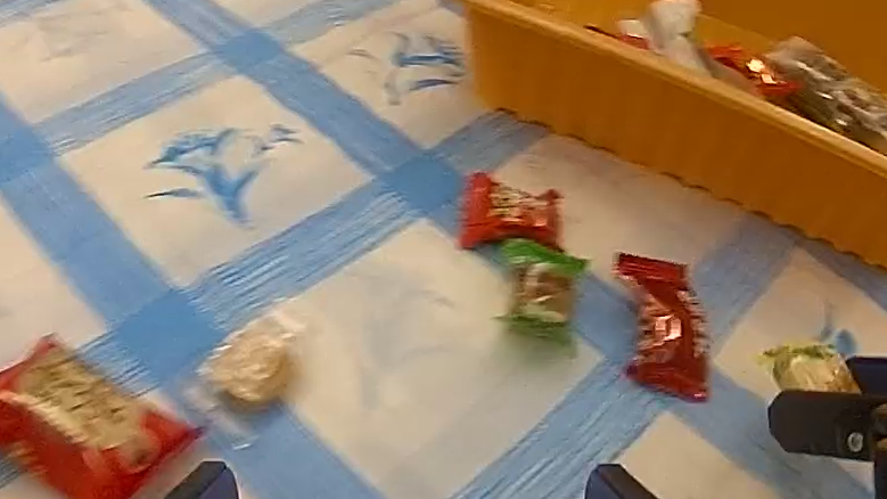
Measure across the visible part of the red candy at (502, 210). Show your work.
Actual size: about 3.5 cm
Edges: (463, 210), (559, 211)
Apparent size = sqrt((559 - 463)^2 + (211 - 210)^2) = 96 px
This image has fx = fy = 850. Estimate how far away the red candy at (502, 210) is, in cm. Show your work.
Depth = focal length * actual size / apparent size = 850 * 3.5 / 96 = 31.0 cm
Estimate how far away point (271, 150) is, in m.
0.328
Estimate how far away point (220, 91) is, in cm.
34.9
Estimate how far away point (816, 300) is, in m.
0.315
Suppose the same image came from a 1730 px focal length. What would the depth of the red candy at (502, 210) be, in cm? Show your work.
Depth = focal length * actual size / apparent size = 1730 * 3.5 / 96 = 63.1 cm
